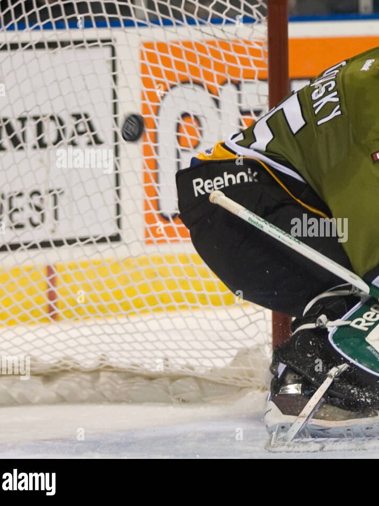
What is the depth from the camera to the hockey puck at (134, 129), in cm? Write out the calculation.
Opposite edges: (132, 113), (132, 142)
Real span across the line of sight ≈ 9.6 cm
Span in pixels = 142 - 113 = 29 px
Focal length ≈ 1740 px
Depth = focal length * real span / span in pixels = 1740 * 9.6 / 29 = 576.0 cm
